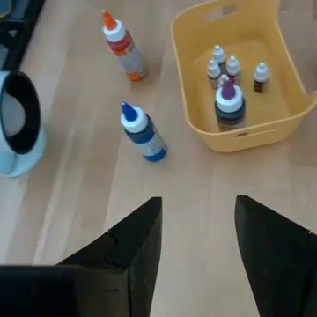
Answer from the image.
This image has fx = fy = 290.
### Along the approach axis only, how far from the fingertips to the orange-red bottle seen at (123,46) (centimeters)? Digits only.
33.5

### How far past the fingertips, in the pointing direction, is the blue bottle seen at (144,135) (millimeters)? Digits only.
227

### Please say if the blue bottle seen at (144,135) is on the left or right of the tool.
left

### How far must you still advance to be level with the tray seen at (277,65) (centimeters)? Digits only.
31.9

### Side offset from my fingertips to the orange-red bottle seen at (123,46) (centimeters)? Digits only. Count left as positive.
8.4

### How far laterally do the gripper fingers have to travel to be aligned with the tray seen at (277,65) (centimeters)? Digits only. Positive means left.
-13.0

